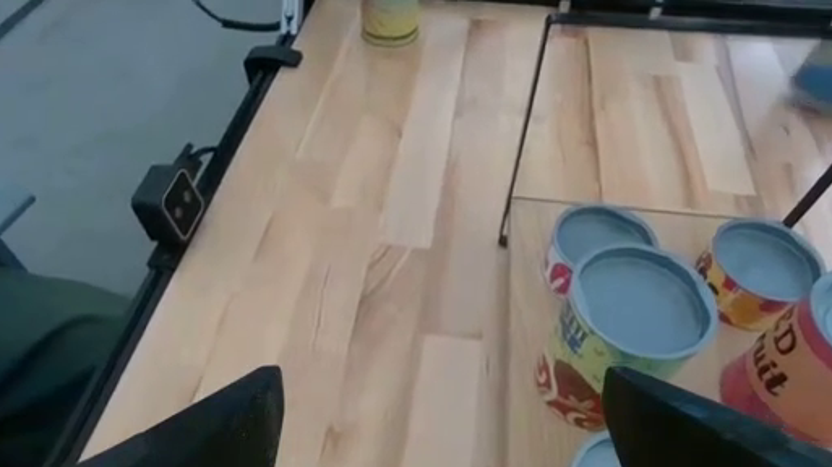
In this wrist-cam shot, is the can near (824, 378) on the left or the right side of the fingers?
Right.
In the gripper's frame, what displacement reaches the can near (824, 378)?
Right 0.176 m, down 0.059 m and forward 0.107 m.
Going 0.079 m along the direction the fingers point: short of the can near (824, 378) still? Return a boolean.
True
